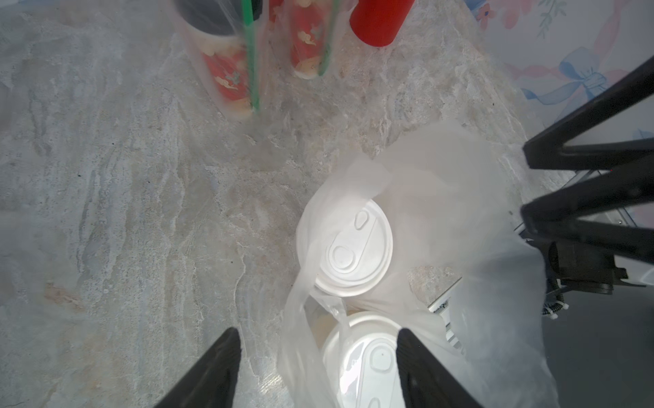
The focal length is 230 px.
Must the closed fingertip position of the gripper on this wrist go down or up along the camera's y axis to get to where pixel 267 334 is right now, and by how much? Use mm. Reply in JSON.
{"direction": "down", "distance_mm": 123}

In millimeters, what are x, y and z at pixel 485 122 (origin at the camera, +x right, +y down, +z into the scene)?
(346, -170, 485)

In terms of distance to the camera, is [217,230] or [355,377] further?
[217,230]

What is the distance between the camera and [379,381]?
0.18 metres

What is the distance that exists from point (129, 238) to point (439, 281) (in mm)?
489

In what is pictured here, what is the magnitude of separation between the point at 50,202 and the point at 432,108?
0.64 m

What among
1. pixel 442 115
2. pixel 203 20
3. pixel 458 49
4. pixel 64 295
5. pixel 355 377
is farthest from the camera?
pixel 458 49

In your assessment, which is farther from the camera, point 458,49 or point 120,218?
point 458,49

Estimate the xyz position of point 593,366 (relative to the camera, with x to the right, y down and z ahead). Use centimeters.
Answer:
(51.2, 28.1, 43.1)

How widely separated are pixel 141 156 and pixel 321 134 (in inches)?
11.07

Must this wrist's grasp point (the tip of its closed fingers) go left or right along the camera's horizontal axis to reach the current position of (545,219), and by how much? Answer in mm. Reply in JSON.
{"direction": "right", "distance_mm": 89}

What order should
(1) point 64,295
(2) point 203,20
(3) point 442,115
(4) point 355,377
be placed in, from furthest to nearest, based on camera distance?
(3) point 442,115 > (1) point 64,295 > (2) point 203,20 > (4) point 355,377

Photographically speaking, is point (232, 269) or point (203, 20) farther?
point (232, 269)

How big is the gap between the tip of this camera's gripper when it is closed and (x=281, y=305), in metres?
0.27

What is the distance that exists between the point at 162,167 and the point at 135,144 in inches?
1.98

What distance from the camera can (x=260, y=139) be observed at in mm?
382

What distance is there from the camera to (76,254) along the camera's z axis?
305mm

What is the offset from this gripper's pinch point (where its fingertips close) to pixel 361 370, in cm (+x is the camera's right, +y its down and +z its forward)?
(3.0, 6.7, 8.1)

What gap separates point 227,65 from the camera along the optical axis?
0.876 ft

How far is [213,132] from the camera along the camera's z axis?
0.37m

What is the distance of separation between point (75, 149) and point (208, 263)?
241 mm

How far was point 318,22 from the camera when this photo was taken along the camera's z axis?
0.30 m

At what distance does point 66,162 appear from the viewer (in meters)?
0.32

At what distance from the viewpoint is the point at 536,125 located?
1.681 feet

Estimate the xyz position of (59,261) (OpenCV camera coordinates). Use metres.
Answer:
(-0.345, 0.066, 0.300)

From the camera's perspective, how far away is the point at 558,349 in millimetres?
424
